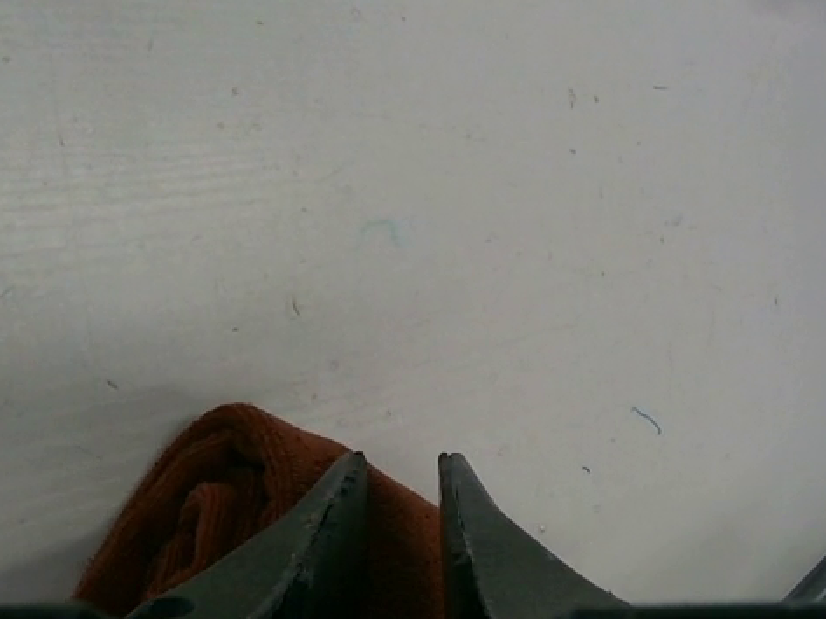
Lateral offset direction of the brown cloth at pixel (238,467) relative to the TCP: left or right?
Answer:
left
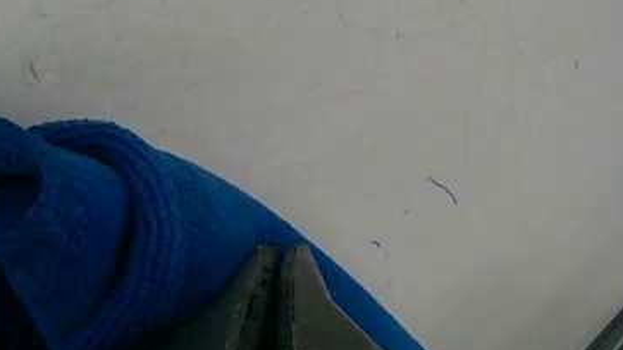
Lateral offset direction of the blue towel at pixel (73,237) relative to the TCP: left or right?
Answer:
left
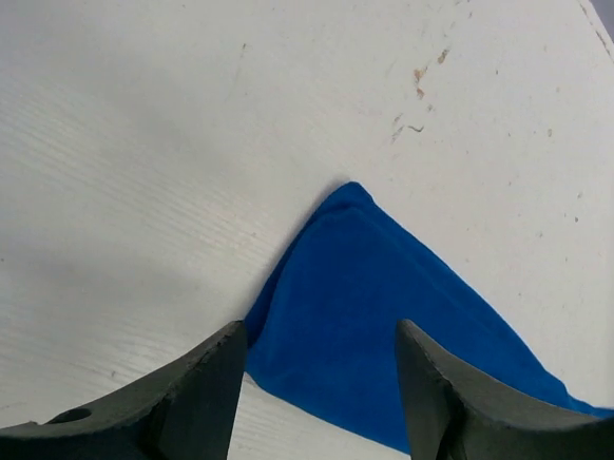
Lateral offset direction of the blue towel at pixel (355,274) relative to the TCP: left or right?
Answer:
right
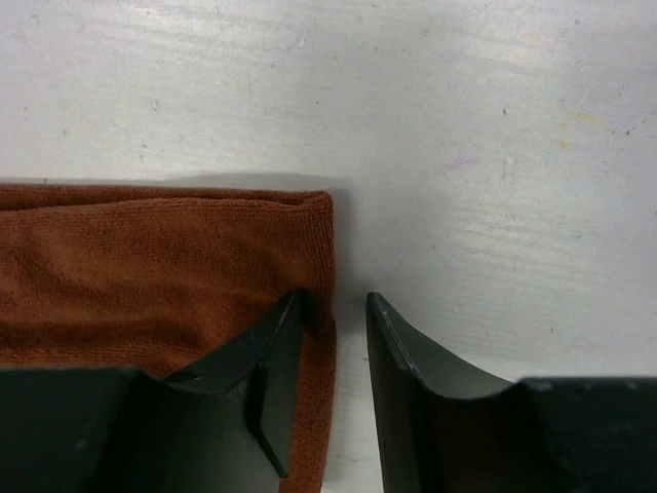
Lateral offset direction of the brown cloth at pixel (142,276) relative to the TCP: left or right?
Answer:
left
